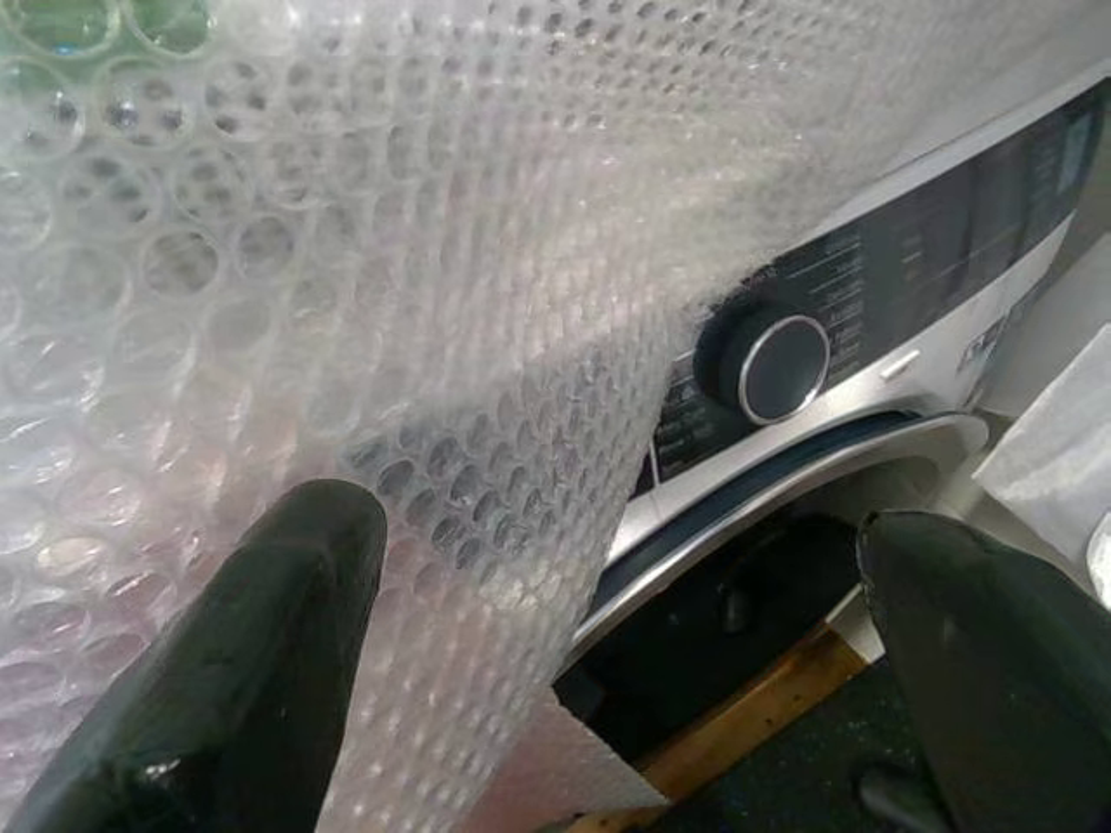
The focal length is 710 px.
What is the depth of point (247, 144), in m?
0.09
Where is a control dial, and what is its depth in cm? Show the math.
Pixel: (761, 356)
Opposite edges: (731, 407), (796, 311)
Apparent size = sqrt((796 - 731)^2 + (407 - 311)^2) = 116 px
Physical size: about 4.8 cm
Distance = focal length * physical size / apparent size = 710 * 4.8 / 116 = 29.4 cm
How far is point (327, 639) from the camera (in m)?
0.07
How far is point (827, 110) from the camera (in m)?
0.21
